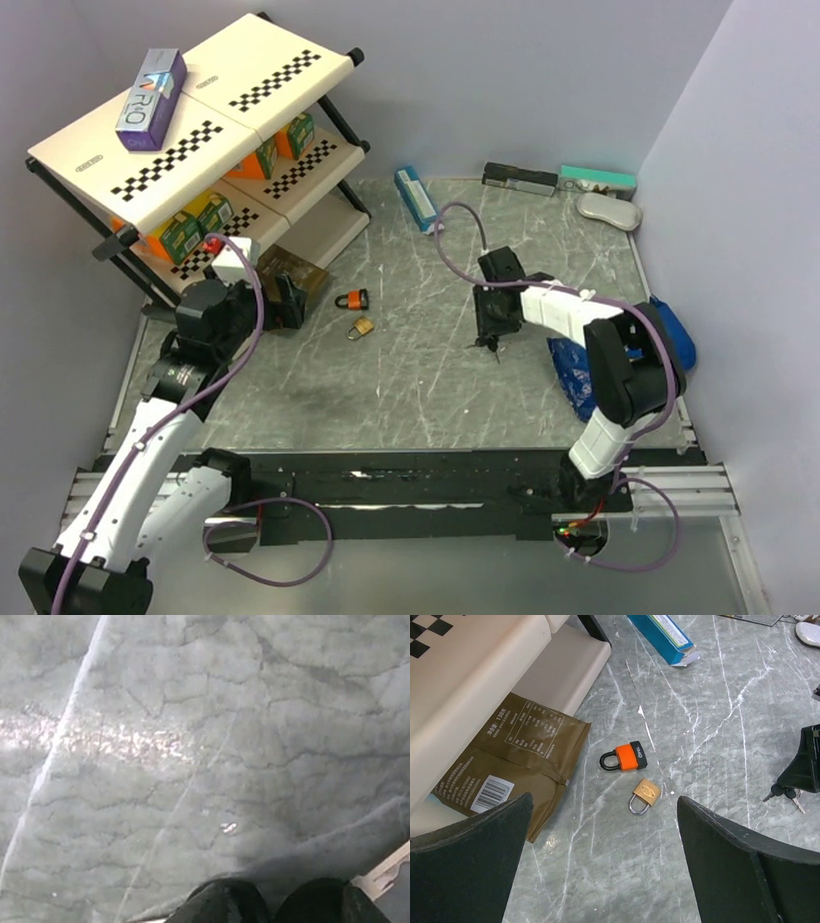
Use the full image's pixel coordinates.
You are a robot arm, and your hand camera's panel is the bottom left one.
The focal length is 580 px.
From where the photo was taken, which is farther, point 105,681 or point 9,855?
point 9,855

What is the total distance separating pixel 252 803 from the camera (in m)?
0.151

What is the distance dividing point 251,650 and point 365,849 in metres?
0.059

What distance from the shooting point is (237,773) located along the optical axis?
0.488ft

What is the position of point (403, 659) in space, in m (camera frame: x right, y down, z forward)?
(0.046, -0.026, 0.131)

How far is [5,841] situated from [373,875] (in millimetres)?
103

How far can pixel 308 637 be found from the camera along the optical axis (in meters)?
0.133

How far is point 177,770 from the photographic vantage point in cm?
15.2

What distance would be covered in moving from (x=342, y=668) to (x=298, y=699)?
0.042 feet

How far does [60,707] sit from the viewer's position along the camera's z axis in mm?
152

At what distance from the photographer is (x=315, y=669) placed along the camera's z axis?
136 millimetres

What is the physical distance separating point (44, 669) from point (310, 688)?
6.4 cm

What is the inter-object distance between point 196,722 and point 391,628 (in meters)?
0.052

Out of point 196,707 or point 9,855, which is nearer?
point 196,707

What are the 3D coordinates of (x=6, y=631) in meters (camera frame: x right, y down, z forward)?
(-0.046, -0.032, 0.148)

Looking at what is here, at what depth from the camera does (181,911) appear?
123 mm

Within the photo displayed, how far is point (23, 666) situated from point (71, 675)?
1.2cm

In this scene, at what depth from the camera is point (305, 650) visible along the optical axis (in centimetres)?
13.5

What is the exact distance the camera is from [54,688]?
0.494 feet

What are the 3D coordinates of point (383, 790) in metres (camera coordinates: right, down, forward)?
(0.045, 0.005, 0.142)
